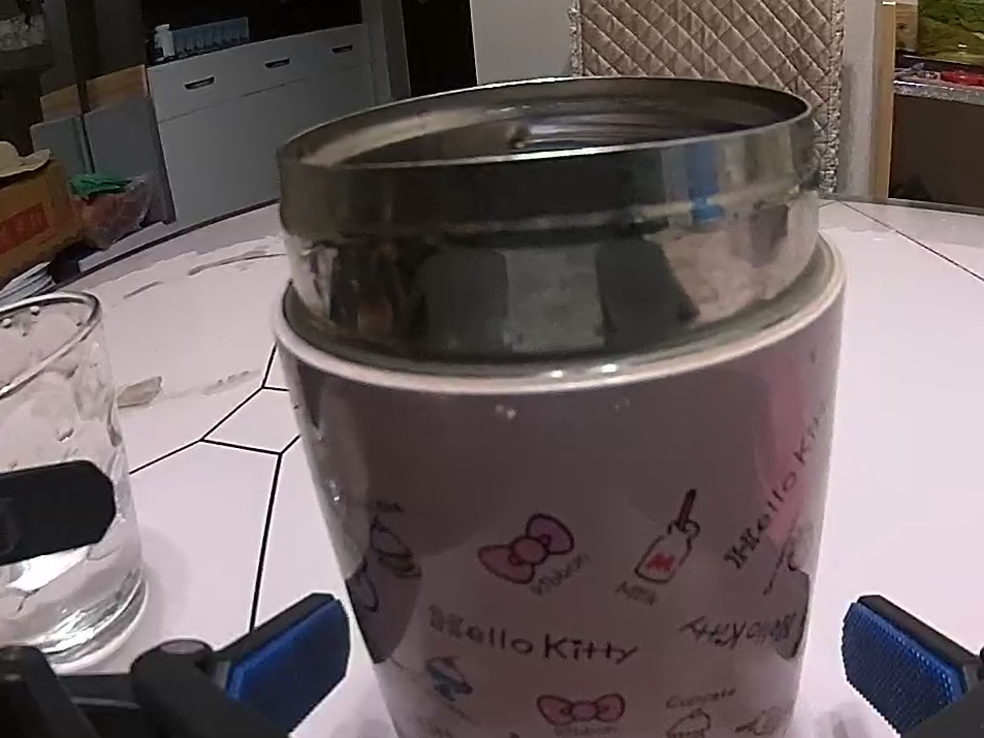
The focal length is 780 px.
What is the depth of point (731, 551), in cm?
9.4
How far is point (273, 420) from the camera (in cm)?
29.6
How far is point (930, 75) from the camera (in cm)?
81.9
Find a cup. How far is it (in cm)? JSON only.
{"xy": [565, 430], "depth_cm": 7.9}
